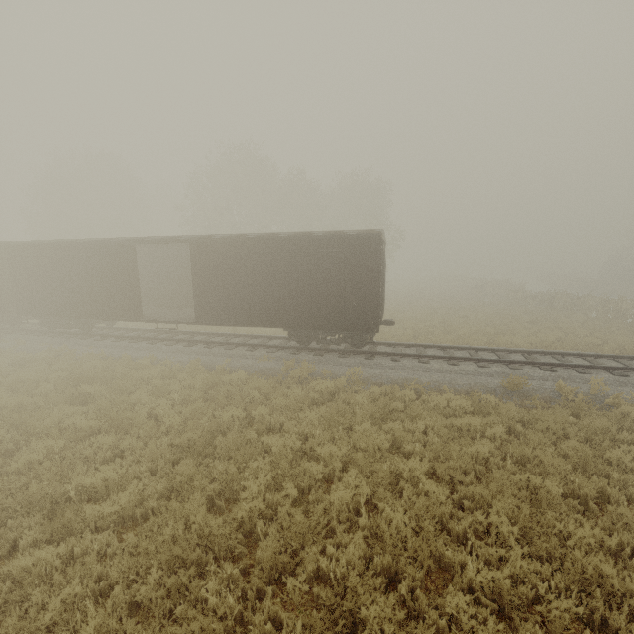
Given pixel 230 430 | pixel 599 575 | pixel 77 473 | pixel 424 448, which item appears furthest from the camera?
pixel 230 430

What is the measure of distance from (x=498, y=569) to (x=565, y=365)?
914 centimetres

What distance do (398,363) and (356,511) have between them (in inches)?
277

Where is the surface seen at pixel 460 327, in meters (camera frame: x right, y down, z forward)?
(8.97, 0.65, 19.88)

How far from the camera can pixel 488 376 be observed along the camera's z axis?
1097 centimetres

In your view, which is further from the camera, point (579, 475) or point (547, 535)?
point (579, 475)

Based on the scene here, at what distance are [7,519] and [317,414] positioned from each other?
6.13 m

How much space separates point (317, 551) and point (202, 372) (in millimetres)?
8578

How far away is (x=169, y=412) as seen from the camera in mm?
8727

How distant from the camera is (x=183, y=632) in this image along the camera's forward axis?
11.8ft

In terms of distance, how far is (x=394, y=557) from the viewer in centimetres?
465

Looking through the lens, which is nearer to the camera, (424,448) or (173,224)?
(424,448)

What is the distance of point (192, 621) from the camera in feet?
12.6

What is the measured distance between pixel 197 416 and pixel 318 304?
5.93 metres

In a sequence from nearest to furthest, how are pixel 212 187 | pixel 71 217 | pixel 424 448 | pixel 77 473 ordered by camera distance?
pixel 77 473, pixel 424 448, pixel 212 187, pixel 71 217

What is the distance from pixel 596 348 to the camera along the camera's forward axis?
14.6 metres

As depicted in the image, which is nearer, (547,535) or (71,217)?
(547,535)

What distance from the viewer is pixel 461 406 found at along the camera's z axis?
879cm

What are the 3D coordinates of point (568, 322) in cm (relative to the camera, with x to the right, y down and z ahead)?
(1620, 35, 2045)

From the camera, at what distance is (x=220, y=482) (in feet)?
21.2

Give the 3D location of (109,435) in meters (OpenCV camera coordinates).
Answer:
(-5.12, 2.92, 7.82)

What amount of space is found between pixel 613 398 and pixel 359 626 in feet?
32.2
